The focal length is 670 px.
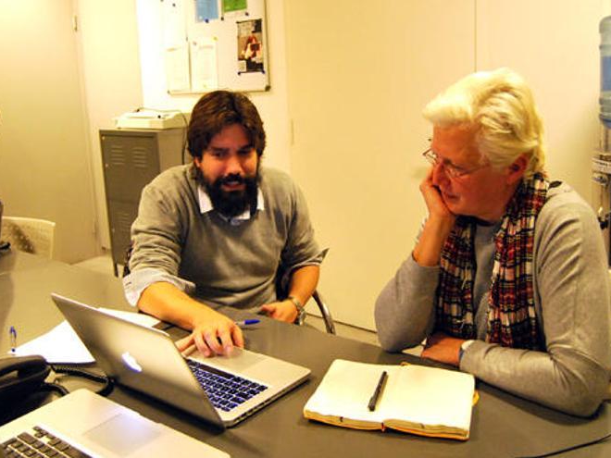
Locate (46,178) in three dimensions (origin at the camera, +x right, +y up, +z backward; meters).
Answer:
(-2.03, 0.40, -5.21)

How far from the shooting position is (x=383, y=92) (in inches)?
134

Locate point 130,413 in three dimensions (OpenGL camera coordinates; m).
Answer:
(-0.32, -0.34, -1.23)

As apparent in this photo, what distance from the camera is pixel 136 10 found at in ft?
15.6

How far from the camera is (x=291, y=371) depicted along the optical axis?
1.39 meters

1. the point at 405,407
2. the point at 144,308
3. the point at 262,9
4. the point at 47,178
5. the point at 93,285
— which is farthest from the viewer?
the point at 47,178

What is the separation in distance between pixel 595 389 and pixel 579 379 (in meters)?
0.03

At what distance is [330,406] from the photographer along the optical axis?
120cm

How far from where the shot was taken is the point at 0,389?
1275mm

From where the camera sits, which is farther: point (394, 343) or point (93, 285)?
point (93, 285)

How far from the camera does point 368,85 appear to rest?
3.47 meters

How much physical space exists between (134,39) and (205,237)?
3.35 m

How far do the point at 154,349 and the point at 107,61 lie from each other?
4453 mm

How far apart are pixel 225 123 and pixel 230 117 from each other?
24 millimetres

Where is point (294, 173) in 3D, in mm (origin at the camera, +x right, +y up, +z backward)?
(-63, 327, -3923)

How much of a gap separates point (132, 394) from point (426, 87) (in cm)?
235

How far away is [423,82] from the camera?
3.25 meters

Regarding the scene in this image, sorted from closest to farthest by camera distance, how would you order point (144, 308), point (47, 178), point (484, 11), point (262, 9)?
1. point (144, 308)
2. point (484, 11)
3. point (262, 9)
4. point (47, 178)

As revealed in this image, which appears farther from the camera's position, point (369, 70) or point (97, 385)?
point (369, 70)

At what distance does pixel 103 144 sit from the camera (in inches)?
180

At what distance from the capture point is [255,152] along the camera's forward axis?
83.9 inches

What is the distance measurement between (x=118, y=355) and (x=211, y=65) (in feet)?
10.6

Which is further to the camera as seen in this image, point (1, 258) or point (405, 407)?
point (1, 258)
